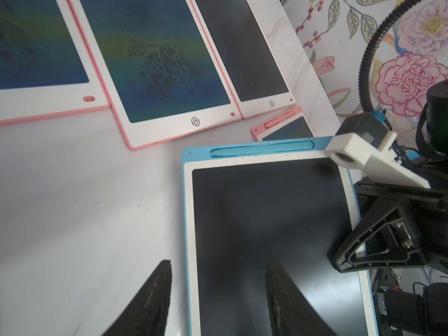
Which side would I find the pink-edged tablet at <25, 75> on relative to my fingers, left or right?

left

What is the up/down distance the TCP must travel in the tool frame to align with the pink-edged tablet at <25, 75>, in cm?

up by 7.8 centimetres

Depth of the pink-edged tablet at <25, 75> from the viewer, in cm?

17.8 centimetres

